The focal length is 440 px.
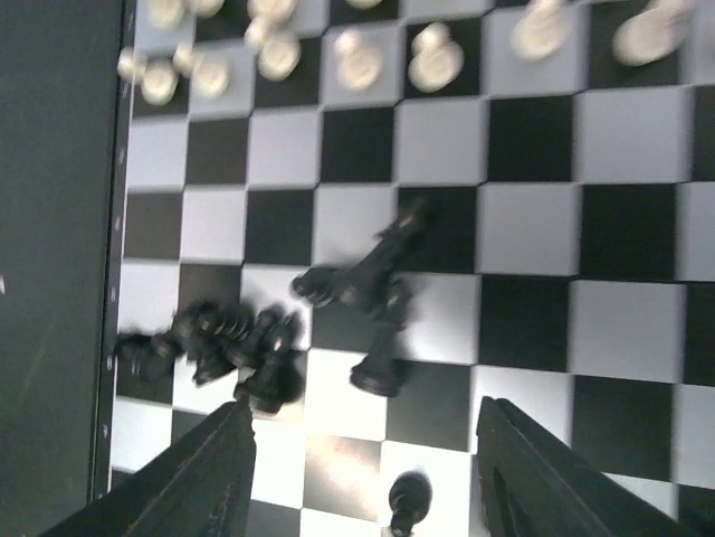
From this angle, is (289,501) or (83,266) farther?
(83,266)

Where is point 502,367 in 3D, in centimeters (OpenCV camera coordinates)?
(5.2, 3.4, 15.3)

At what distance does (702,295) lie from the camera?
0.449 ft

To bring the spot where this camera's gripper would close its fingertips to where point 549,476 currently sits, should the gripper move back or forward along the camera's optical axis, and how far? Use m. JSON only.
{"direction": "back", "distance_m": 0.036}

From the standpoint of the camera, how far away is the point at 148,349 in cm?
18.1

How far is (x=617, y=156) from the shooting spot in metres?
0.14

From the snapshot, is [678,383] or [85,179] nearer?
[678,383]

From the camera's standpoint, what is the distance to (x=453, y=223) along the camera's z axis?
15.9 centimetres

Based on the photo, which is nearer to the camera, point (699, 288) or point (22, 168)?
point (699, 288)

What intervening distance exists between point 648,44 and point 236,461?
0.17 meters

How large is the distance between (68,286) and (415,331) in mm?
186

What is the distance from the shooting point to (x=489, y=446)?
8.5 cm

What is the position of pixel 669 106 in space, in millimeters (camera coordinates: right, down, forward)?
(103, -53, 141)

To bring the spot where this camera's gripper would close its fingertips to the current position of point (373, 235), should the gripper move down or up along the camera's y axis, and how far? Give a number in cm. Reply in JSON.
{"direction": "up", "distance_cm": 4.6}

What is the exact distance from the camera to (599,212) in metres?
0.15

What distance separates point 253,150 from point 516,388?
0.14 meters

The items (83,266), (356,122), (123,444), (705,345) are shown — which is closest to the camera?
(705,345)

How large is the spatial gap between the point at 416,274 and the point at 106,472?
0.17m

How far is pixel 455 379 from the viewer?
157 mm

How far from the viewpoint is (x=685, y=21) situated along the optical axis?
13.9 cm

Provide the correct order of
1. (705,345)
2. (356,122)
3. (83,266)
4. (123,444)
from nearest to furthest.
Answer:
(705,345) < (356,122) < (123,444) < (83,266)

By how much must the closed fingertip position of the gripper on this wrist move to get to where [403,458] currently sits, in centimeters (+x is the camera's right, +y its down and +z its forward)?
(1.6, 3.6, 6.6)

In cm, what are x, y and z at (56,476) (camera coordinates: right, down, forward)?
(-15.6, 10.8, 22.7)

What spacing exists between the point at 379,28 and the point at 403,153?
51 millimetres

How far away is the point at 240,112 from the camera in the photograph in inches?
7.30

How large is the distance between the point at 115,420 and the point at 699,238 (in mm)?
241

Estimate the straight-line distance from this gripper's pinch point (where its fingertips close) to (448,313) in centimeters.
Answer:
7.3
